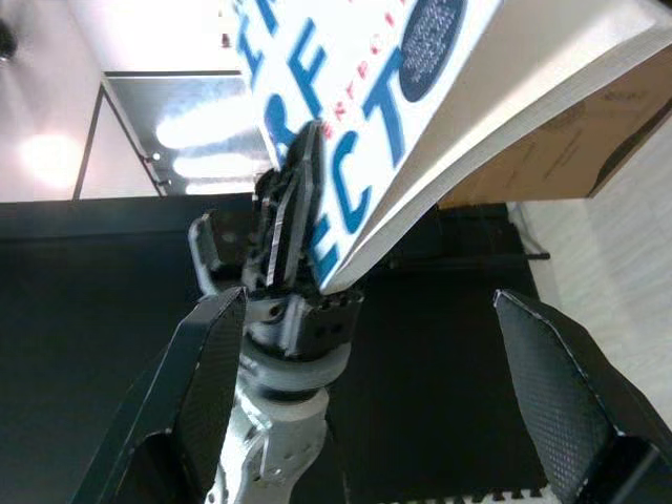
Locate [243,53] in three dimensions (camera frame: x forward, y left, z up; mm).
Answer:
(246, 55, 114)

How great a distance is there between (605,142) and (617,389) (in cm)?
104.1

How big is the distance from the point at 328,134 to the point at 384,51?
4.4cm

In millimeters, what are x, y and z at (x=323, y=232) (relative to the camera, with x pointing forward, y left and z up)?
(174, 5, 6)

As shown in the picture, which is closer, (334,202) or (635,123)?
(334,202)

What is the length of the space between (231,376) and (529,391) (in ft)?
0.21

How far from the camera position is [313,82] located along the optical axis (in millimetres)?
180

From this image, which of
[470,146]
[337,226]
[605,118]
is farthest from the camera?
[605,118]

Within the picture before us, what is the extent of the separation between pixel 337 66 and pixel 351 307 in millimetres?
99

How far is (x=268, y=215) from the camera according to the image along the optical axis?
0.18 metres

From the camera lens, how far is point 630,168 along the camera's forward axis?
1009 millimetres

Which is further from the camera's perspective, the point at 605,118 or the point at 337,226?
the point at 605,118

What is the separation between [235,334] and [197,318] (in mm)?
13

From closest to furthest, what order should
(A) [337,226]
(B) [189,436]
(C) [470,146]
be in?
1. (B) [189,436]
2. (C) [470,146]
3. (A) [337,226]

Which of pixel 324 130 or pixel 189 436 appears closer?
pixel 189 436

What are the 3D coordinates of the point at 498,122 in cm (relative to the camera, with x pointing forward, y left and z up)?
(11.0, -4.2, 3.3)

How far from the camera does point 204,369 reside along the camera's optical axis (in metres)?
0.07

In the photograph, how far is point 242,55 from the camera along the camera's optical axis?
0.25 metres

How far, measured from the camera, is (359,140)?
150 millimetres

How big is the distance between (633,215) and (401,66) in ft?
3.69

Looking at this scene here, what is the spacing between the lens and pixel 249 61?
0.24 metres

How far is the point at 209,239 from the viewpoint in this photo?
9.70 inches

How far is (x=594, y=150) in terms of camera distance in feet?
3.08
